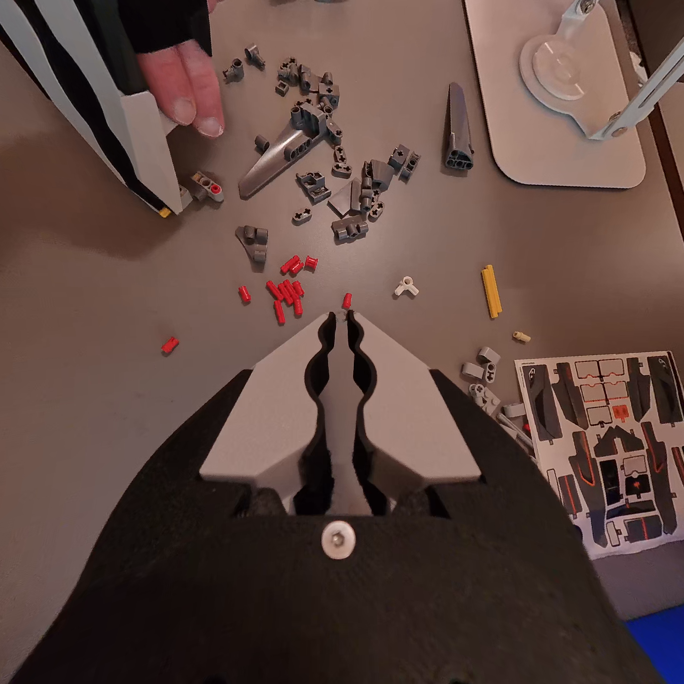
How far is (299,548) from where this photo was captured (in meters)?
0.048

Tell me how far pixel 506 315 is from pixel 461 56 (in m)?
0.245

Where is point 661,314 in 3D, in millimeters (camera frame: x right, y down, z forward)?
(290, -25, 261)

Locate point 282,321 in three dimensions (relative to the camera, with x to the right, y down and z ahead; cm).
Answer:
(-4.0, -1.4, 19.4)

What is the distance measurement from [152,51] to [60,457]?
0.215m

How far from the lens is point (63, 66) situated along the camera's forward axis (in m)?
0.137

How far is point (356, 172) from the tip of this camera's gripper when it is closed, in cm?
14.1

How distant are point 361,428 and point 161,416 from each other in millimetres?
155

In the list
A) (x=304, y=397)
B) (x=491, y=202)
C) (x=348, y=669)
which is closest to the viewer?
(x=348, y=669)

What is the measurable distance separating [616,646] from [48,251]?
0.279 metres

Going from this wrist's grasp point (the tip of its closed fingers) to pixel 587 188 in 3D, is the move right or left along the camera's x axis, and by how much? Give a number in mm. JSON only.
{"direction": "right", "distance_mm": 229}

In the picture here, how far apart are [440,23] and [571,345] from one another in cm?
31.5

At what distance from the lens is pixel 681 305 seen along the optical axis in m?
0.267

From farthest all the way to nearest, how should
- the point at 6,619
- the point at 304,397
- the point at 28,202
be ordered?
the point at 28,202
the point at 6,619
the point at 304,397

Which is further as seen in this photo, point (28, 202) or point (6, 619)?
point (28, 202)

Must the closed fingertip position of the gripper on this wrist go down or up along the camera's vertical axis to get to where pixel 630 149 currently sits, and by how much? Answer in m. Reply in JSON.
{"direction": "up", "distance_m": 0.173}

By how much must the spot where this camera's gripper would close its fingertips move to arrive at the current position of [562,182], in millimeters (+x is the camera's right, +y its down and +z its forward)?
(199, -129, 107)

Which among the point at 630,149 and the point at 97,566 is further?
the point at 630,149

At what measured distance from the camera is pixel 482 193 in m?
0.246

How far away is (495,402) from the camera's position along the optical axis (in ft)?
0.694

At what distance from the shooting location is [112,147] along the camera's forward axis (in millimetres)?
160

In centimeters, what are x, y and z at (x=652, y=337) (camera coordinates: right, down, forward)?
(27.5, -0.4, 25.4)

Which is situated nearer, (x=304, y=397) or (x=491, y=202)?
(x=304, y=397)

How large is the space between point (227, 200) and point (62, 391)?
158mm

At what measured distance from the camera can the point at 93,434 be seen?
0.550ft

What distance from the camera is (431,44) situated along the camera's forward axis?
261mm

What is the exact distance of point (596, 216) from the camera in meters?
0.265
